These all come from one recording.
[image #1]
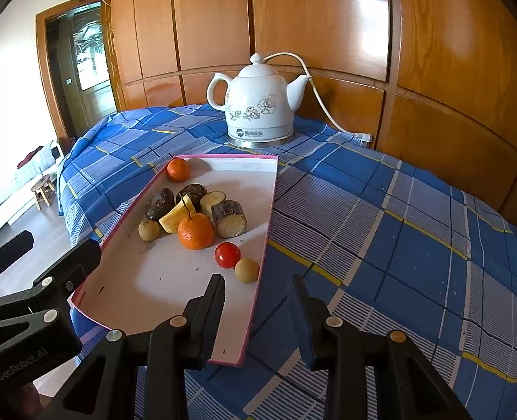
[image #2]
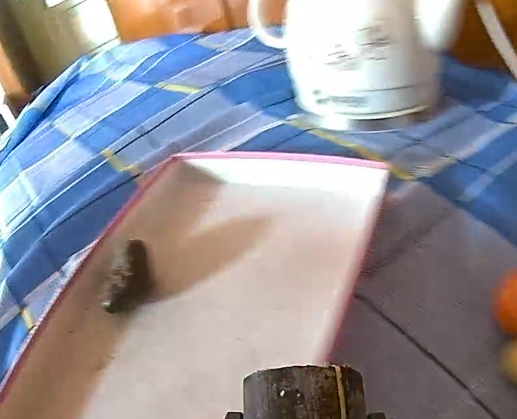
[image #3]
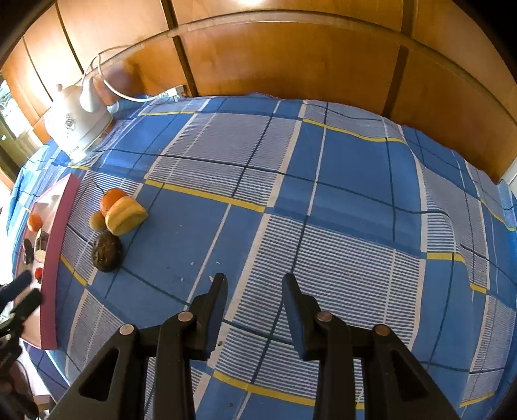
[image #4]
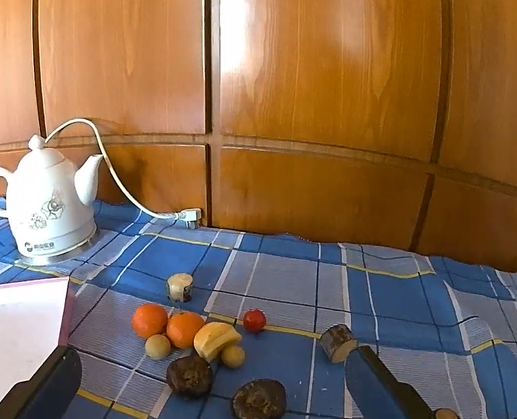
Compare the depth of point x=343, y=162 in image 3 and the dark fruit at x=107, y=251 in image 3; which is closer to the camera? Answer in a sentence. Looking at point x=343, y=162 in image 3 and the dark fruit at x=107, y=251 in image 3, what sits nearer the lens is the dark fruit at x=107, y=251 in image 3.
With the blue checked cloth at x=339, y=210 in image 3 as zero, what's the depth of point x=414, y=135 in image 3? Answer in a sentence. The front-to-back separation from the blue checked cloth at x=339, y=210 in image 3 back to point x=414, y=135 in image 3 is 45 millimeters.
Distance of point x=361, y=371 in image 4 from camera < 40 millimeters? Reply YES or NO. NO
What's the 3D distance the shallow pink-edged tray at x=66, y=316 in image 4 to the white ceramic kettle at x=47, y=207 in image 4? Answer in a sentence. The distance from the shallow pink-edged tray at x=66, y=316 in image 4 to the white ceramic kettle at x=47, y=207 in image 4 is 188 millimeters.
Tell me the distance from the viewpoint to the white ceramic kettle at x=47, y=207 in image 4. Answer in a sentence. Looking through the camera, the white ceramic kettle at x=47, y=207 in image 4 is about 397 millimeters away.
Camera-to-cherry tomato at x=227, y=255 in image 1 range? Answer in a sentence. Looking through the camera, the cherry tomato at x=227, y=255 in image 1 is about 209 millimeters away.
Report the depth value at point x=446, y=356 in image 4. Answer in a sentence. Point x=446, y=356 in image 4 has a depth from the camera of 315 millimeters.
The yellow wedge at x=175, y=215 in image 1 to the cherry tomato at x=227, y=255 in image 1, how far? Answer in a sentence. In the real scene, the yellow wedge at x=175, y=215 in image 1 and the cherry tomato at x=227, y=255 in image 1 are separated by 81 millimeters, point to point.
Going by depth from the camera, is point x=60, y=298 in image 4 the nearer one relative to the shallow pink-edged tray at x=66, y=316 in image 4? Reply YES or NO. NO
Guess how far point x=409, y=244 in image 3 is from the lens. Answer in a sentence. The distance between the lens and point x=409, y=244 in image 3 is 156 millimeters.
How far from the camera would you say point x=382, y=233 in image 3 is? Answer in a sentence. Point x=382, y=233 in image 3 lies at roughly 166 millimeters from the camera.
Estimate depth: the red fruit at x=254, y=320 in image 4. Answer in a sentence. The distance between the lens and the red fruit at x=254, y=320 in image 4 is 339 millimeters.
